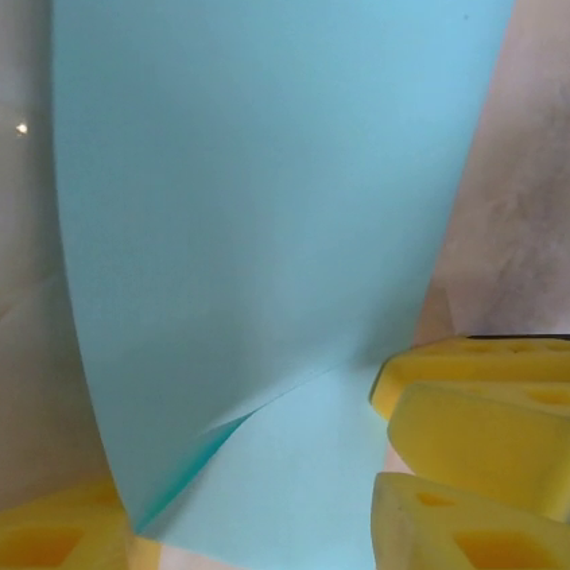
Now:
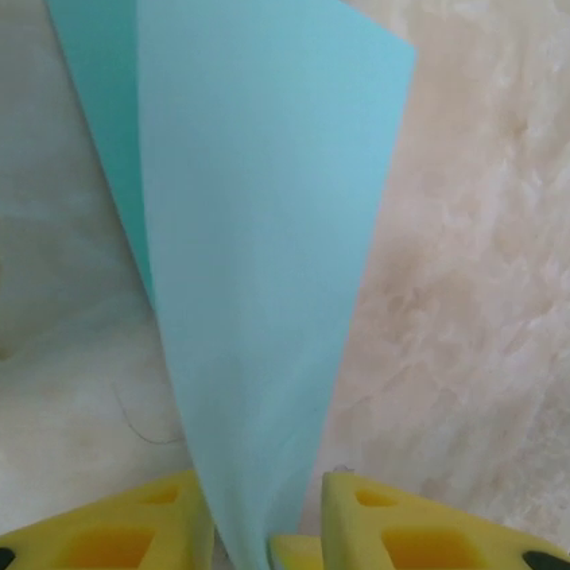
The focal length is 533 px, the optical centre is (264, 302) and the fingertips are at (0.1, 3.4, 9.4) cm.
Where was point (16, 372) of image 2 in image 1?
[12, 342]
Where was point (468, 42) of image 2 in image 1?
out of view
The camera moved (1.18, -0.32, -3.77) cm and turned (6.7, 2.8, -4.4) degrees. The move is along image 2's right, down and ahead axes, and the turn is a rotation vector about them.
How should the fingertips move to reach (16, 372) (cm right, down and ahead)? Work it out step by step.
Same point in image 1: (12, 342)
Lens distortion: small
Corrected for the turn = (12, 342) rotated by (-6.7, -2.8, 4.4) degrees = (-29, 386)
Parallax in x = -29 - 16 = -45 px
Pixels from centre = -29 - 264 = -293 px
Depth = (focal length * move right - pixels from centre * move ahead) / parallax = (533 * 1.18 - (-293) * (-3.77)) / (-45) = (628.94 - 1104.61) / (-45) = -475.67 / (-45) = 10.6 cm
Right of the camera = (x - centre x) * depth / focal length = (16 - 264) * 10.6 / 533 = -4.9 cm
Down from the camera = (y - centre y) * depth / focal length = (372 - 302) * 10.6 / 533 = 1.4 cm
Offset = (right, down, depth) - fingertips = (-4.9, 1.4, 10.6) - (0.1, 3.4, 9.4) = (-5.0, -2.0, 1.2) cm
Between the fingers? no
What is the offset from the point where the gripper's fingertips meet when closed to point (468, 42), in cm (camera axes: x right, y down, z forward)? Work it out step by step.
Same point in image 1: out of view, so can't triangulate
Estimated depth ~ 17.4 cm
Right of the camera = (x - centre x) * depth / focal length = (468 - 264) * 17.4 / 533 = 6.7 cm
Down from the camera = (y - centre y) * depth / focal length = (42 - 302) * 17.4 / 533 = -8.5 cm
Offset = (right, down, depth) - fingertips = (6.7, -8.5, 17.4) - (0.1, 3.4, 9.4) = (6.6, -11.9, 8.0) cm
Between the fingers? no
